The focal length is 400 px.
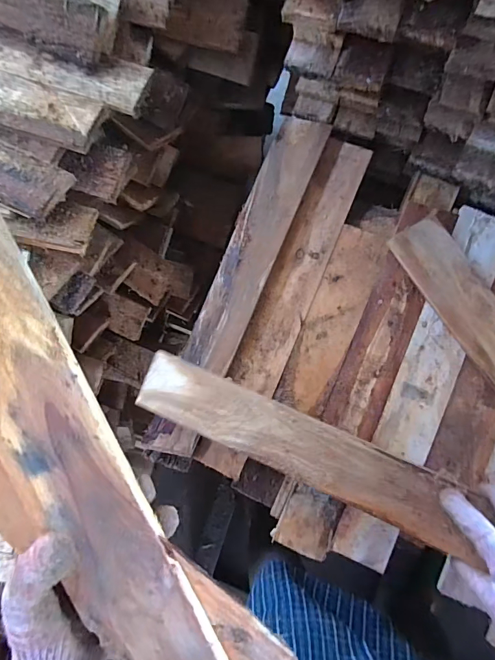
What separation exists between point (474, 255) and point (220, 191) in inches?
18.55

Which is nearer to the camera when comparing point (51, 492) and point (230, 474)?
point (51, 492)

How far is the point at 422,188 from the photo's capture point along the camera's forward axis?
599 millimetres

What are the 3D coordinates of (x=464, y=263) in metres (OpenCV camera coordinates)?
(0.283, -0.087, 0.517)

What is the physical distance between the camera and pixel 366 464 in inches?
17.70

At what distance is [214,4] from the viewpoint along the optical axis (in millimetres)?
578

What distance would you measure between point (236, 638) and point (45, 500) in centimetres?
16.8

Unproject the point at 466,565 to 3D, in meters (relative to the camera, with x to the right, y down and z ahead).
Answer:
(0.228, 0.246, 0.414)

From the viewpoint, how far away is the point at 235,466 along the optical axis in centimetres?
54.2

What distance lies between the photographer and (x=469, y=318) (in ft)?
1.676

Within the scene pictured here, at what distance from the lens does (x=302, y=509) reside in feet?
1.725

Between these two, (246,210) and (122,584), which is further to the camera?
(246,210)

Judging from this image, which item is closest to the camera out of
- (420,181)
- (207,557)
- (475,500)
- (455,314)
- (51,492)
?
(51,492)

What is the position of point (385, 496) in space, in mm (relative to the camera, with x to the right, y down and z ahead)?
(154, 185, 443)

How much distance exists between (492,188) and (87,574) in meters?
0.650

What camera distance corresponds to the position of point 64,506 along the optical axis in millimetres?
267

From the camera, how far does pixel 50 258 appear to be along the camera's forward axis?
534 millimetres

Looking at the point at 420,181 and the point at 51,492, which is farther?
the point at 420,181

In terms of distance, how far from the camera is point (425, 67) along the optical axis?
0.467m

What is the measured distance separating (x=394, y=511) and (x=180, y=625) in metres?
0.269

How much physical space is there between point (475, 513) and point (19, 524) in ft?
1.347

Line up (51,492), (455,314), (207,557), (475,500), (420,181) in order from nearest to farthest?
(51,492)
(475,500)
(455,314)
(420,181)
(207,557)

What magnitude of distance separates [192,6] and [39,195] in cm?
36.1
